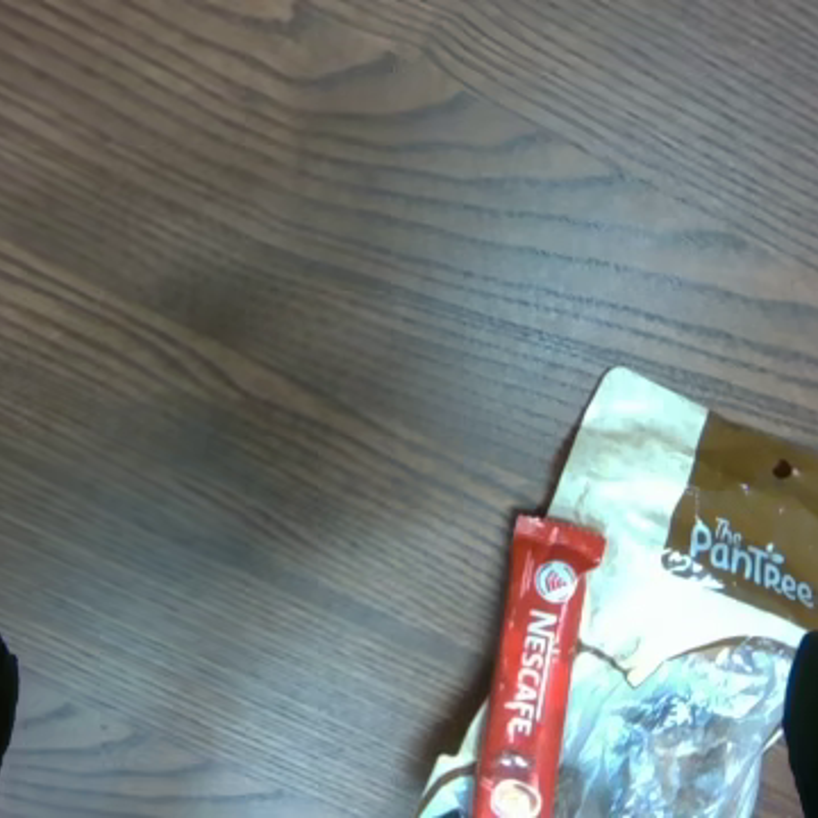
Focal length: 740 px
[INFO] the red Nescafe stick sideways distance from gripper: Right: 0.061 m.
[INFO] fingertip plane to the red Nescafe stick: 0.155 m.
